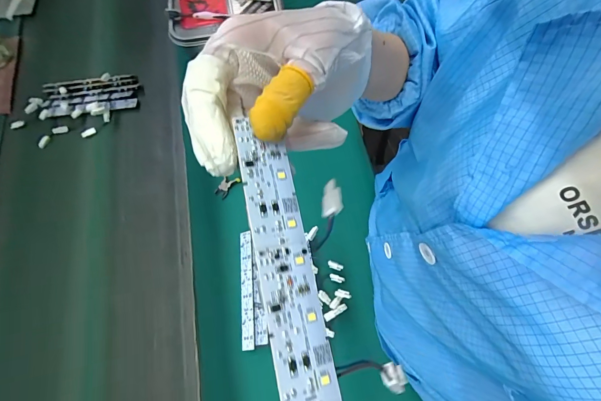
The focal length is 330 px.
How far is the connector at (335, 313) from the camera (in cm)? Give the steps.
Edges: (324, 319), (346, 305)
Real span ≈ 4.2 cm
Apparent span = √((346 − 324)² + (319 − 305)²) = 26 px
Distance = focal length × real span / apparent span = 330 × 4.2 / 26 = 53.3 cm
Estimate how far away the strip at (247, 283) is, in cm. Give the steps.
Edges: (245, 231), (248, 351)
Real span ≈ 20.6 cm
Apparent span = √((248 − 245)² + (351 − 231)²) = 120 px
Distance = focal length × real span / apparent span = 330 × 20.6 / 120 = 56.7 cm
